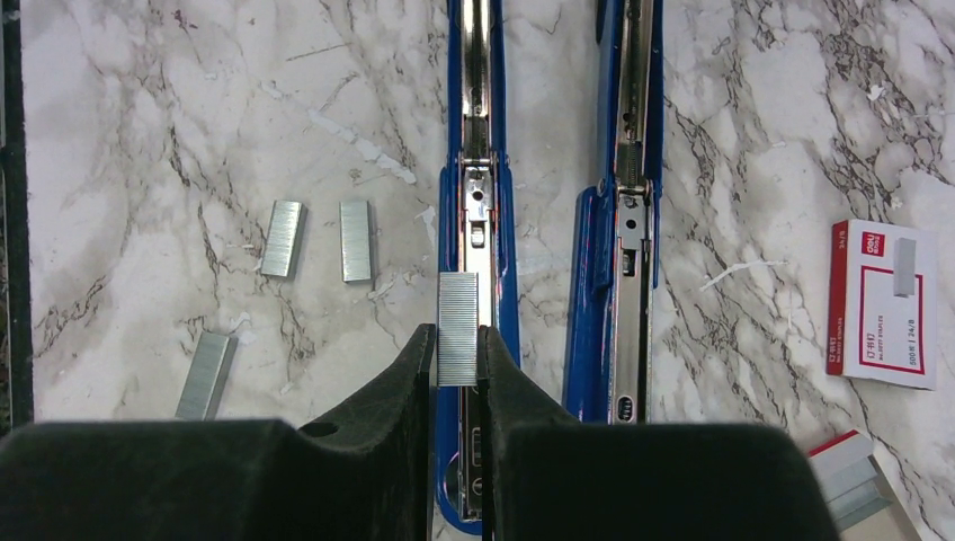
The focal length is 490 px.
The box located at (883, 254) and the silver staple strip located at (455, 282) sit about 19.2 centimeters from each other.
Of the box located at (883, 254) and the silver staple strip located at (455, 282), the lower depth value goes to the silver staple strip.
The physical width of the silver staple strip located at (455, 282) comes out to 1.1 centimeters.
